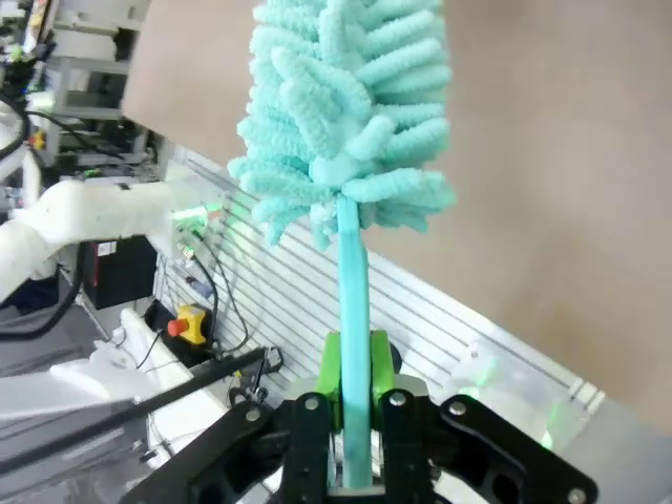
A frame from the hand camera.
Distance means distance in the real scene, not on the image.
How far are the point at (639, 153) and the point at (488, 254) from each other? Answer in a sentence.

The vector from the point at (639, 153) to the point at (488, 254) has a length of 19.3 centimetres.

Quick one: depth of the point at (268, 117)? Answer in a sentence.

The distance from the camera to the point at (268, 117) is 12.7 centimetres.

Do you think the point at (547, 236) or the point at (303, 79) is closer to the camera? Answer in a sentence.

Weighing the point at (547, 236) against the point at (303, 79) for camera distance, the nearer is the point at (303, 79).

